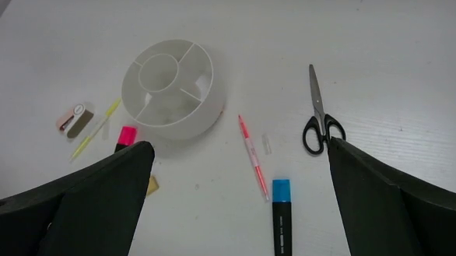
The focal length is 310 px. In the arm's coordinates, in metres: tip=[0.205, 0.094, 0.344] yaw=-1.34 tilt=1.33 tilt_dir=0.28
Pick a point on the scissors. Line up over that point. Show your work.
Scissors: at (322, 120)
Where the gripper would land: (293, 217)
Gap right in the picture: about 0.056 m
Gap up in the picture: about 0.141 m
Picture right, in the arm's axes = (cos(yaw), sin(yaw)) = (cos(-1.34), sin(-1.34)) = (0.229, -0.973)
Picture up, in the arm's axes = (-sin(yaw), cos(yaw)) = (0.973, 0.229)
Move = gap right * picture right + gap up * picture up = 0.056 * (0.229, -0.973) + 0.141 * (0.973, 0.229) = (0.150, -0.022) m
New position = tip + move = (0.205, 0.094) + (0.150, -0.022) = (0.355, 0.072) m
Distance to move = sqrt(0.150^2 + (-0.022)^2) = 0.152 m
Lined up already (within 0.02 m)? 0.152 >= 0.02, so no
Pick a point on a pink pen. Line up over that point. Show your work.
Pink pen: at (250, 146)
Where the gripper would land: (293, 217)
Gap right in the picture: about -0.060 m
Gap up in the picture: about 0.108 m
Picture right, in the arm's axes = (cos(yaw), sin(yaw)) = (cos(-1.34), sin(-1.34)) = (0.229, -0.973)
Picture up, in the arm's axes = (-sin(yaw), cos(yaw)) = (0.973, 0.229)
Move = gap right * picture right + gap up * picture up = -0.060 * (0.229, -0.973) + 0.108 * (0.973, 0.229) = (0.091, 0.083) m
New position = tip + move = (0.205, 0.094) + (0.091, 0.083) = (0.296, 0.177) m
Distance to move = sqrt(0.091^2 + 0.083^2) = 0.123 m
Lined up already (within 0.02 m)? 0.123 >= 0.02, so no
